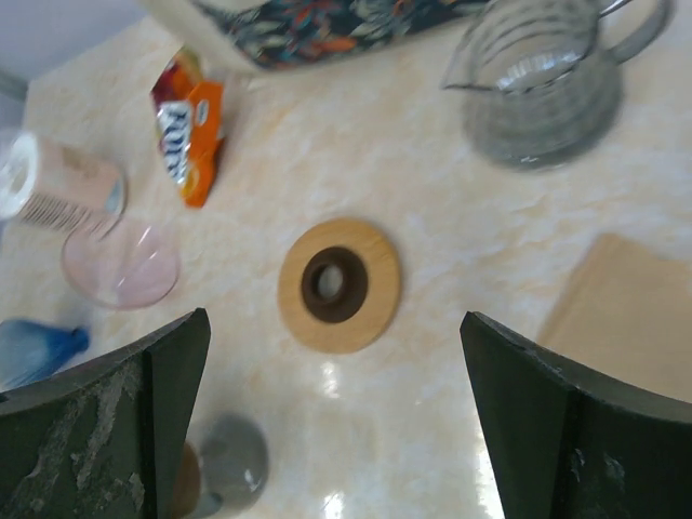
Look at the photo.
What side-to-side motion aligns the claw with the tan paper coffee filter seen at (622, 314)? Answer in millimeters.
Right by 185 mm
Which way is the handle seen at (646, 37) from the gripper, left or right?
Right
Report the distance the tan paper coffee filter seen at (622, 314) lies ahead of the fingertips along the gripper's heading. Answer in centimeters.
7.0 cm
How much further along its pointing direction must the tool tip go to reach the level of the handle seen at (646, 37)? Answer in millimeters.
208 mm
